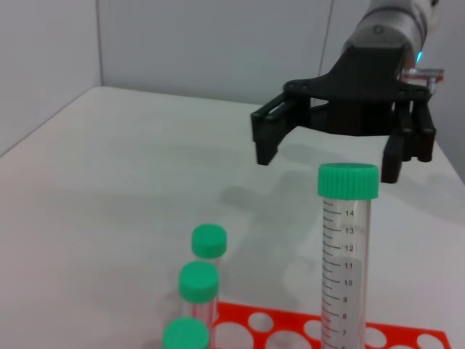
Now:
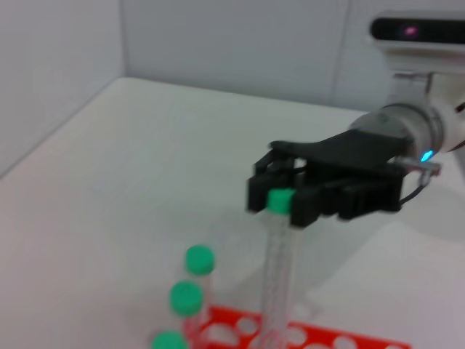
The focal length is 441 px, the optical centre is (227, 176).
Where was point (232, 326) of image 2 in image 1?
[244, 323]
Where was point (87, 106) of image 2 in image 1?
[60, 112]
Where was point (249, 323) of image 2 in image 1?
[264, 319]
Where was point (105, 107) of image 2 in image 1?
[80, 113]
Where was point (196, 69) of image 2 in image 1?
[176, 78]
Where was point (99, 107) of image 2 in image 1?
[73, 114]
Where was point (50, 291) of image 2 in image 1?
[21, 300]
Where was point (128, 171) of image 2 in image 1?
[107, 174]
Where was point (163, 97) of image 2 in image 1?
[141, 105]
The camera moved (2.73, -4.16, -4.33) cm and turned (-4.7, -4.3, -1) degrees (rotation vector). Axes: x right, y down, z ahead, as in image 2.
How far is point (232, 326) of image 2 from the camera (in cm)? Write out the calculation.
Match in image 1: (244, 323)
Lens distortion: small
Corrected for the turn = (244, 323) rotated by (4.7, 4.3, 1) degrees = (274, 285)
Parallax in x = 274 - 232 = 42 px
Pixels from centre = 274 - 227 = 47 px
Depth = (focal length * move right - pixels from centre * move ahead) / parallax = (441 * 2.73 - 47 * (-4.33)) / 42 = (1203.93 - (-203.51)) / 42 = 1407.44 / 42 = 33.5 cm
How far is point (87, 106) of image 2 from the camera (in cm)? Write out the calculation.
Match in image 1: (60, 112)
Lens distortion: small
Corrected for the turn = (60, 112) rotated by (4.7, 4.3, 1) degrees = (96, 74)
Parallax in y = 74 - 106 = -32 px
Pixels from centre = 74 - 176 = -102 px
Depth = (focal length * move down - pixels from centre * move ahead) / parallax = (441 * (-4.16) - (-102) * (-4.33)) / (-32) = (-1834.56 - 441.66) / (-32) = -2276.22 / (-32) = 71.1 cm
